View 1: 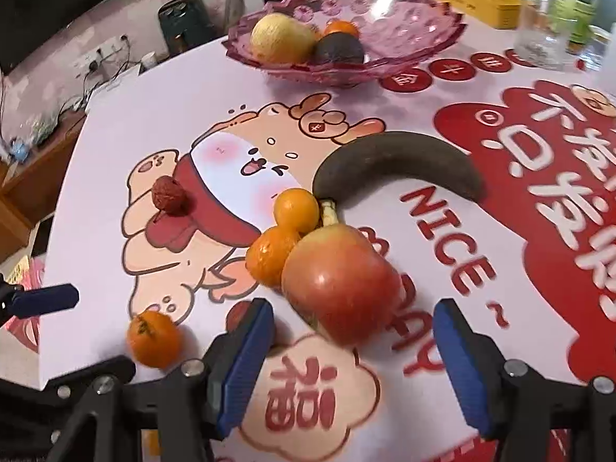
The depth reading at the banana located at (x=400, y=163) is 24.6 centimetres.
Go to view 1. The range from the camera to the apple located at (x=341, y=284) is 15.0 centimetres.
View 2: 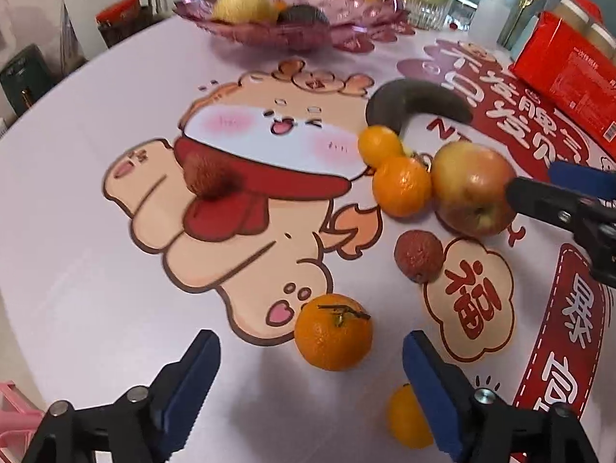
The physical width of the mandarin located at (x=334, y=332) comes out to 3.9 centimetres.
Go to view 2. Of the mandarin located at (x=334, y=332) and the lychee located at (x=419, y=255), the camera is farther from the lychee.
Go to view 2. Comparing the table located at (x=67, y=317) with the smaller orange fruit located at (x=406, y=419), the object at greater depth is the table.
